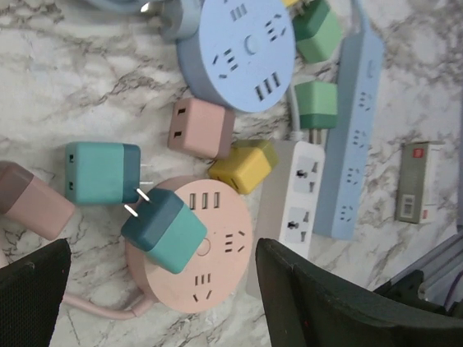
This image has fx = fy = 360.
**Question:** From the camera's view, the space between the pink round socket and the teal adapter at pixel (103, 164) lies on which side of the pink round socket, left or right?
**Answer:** left

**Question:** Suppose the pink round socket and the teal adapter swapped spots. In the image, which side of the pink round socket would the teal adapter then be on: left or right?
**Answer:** right

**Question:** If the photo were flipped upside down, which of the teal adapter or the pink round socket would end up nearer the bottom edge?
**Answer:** the teal adapter

